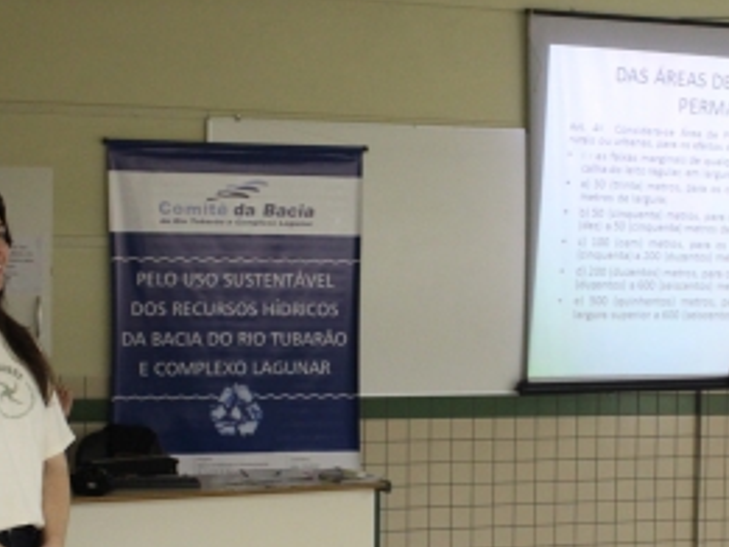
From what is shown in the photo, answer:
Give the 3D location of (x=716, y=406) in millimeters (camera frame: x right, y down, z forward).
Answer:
(1614, 606, 6970)

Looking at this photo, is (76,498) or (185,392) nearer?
(76,498)

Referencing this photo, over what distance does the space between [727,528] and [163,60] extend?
10.7 feet

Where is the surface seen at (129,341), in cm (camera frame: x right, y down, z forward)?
(-94, 28, 634)

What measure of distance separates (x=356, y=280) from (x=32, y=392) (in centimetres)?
343

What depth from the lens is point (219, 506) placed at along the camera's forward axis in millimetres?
5208

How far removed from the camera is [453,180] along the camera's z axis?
669 cm

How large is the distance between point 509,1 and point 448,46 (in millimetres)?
339

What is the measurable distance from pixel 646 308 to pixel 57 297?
2517 mm

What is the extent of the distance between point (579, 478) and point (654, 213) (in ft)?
4.05

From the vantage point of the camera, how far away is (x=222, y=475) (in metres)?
5.44

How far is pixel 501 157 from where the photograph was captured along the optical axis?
22.0 feet

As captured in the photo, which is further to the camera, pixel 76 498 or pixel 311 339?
pixel 311 339

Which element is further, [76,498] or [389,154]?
[389,154]

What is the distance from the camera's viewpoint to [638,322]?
681cm

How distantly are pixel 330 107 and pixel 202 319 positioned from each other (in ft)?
3.41

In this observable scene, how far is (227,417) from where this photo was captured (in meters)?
6.43

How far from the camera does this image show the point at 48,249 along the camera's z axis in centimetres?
627

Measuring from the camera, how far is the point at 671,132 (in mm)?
6846

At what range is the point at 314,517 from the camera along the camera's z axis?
5320 mm

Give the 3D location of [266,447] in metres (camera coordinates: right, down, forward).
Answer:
(-0.40, 0.73, 6.46)
